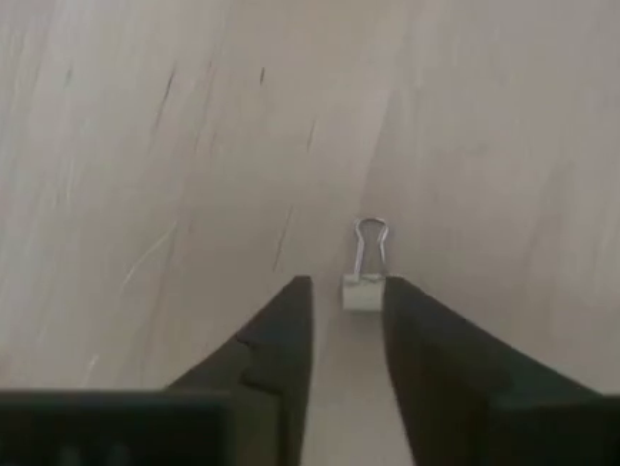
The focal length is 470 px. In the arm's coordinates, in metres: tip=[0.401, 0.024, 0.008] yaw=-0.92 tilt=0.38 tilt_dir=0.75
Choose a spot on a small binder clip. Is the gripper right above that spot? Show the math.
Small binder clip: pixel (363, 275)
Spot straight below the gripper: (344, 302)
Error right in the picture ≈ 0.004 m
Error up in the picture ≈ 0.007 m
Picture right, in the arm's axes = (cos(yaw), sin(yaw)) = (cos(-0.92), sin(-0.92)) = (0.606, -0.796)
Picture up, in the arm's axes = (-sin(yaw), cos(yaw)) = (0.796, 0.606)
Move = error right · picture right + error up · picture up = 0.004 · (0.606, -0.796) + 0.007 · (0.796, 0.606) = (0.008, 0.001) m
New position = tip + move = (0.401, 0.024) + (0.008, 0.001) = (0.409, 0.025) m
Length of the move = √(0.008² + 0.001²) = 0.008 m
Lined up (within 0.02 m)? 0.008 < 0.02, so yes
